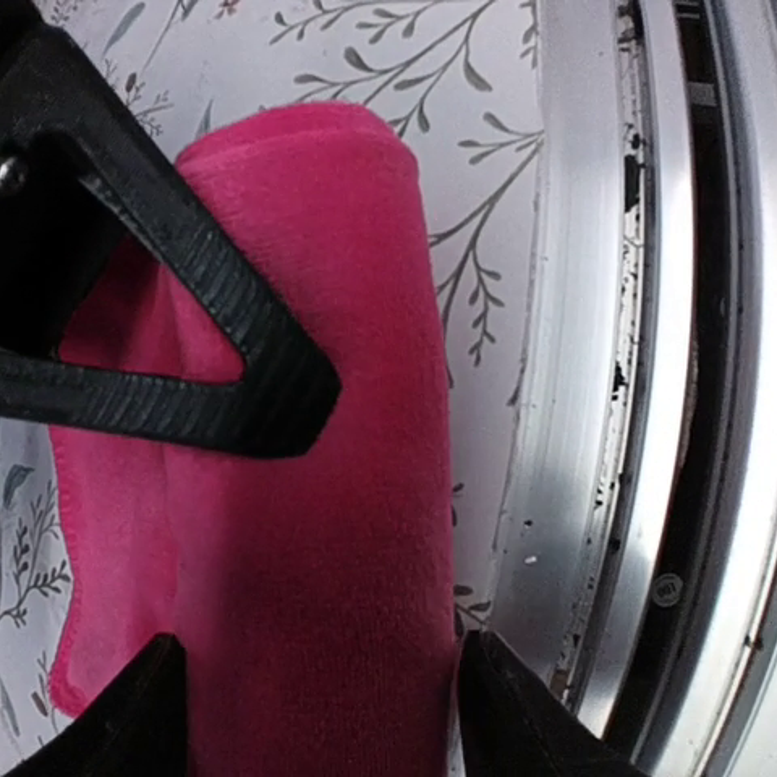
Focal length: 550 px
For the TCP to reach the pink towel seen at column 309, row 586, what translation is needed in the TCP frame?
left by 3 mm / up by 25 mm / back by 4 mm
